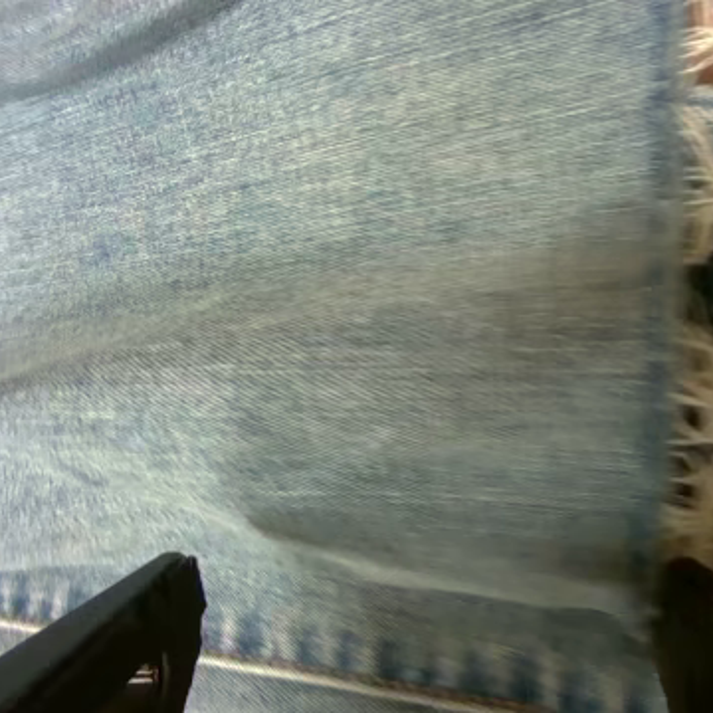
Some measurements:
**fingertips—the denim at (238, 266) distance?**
7.0 centimetres

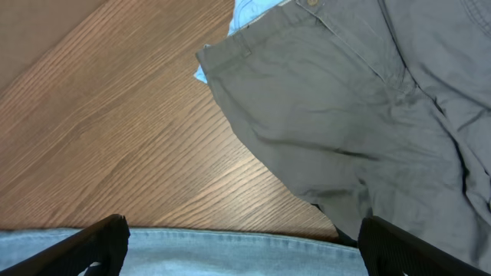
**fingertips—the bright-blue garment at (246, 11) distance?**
36.2 centimetres

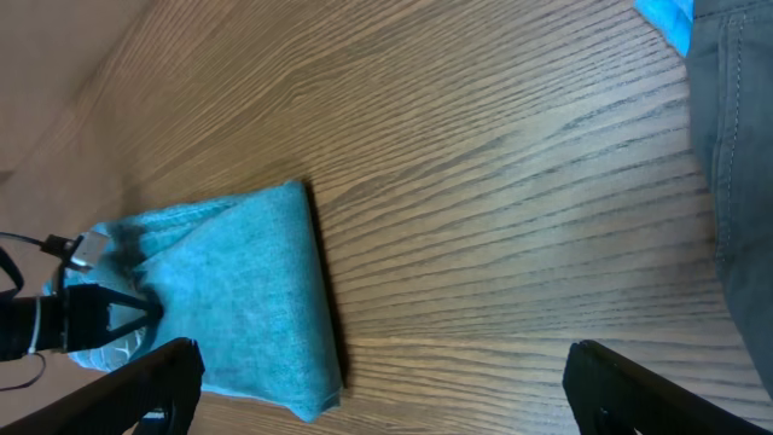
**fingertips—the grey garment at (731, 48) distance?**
16.4 centimetres

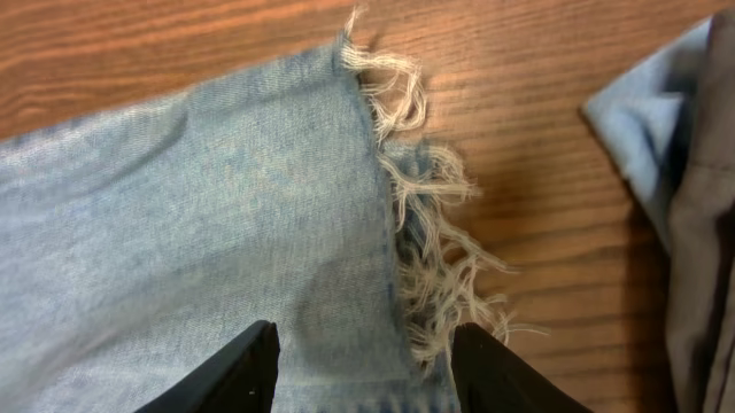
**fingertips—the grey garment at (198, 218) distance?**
9.3 centimetres

